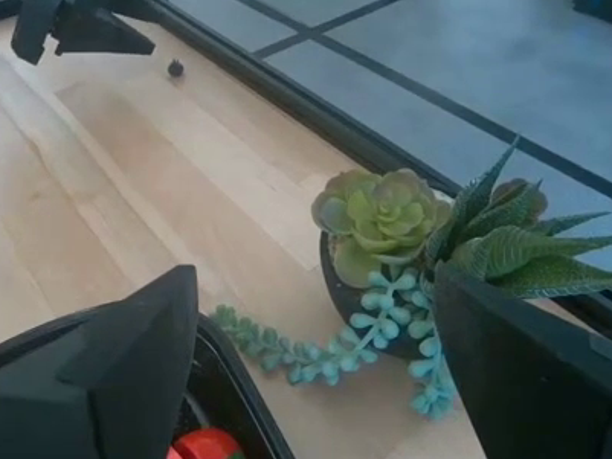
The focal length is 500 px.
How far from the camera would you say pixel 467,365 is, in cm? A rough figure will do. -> About 9 cm.
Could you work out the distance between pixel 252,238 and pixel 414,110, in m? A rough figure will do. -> Straight line: 1.63 m.
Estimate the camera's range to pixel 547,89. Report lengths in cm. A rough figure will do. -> Somewhere near 196 cm.
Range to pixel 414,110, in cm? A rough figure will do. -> I'd estimate 185 cm.
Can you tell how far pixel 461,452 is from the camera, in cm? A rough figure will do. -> 25 cm.
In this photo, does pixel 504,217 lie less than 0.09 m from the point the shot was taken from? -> no
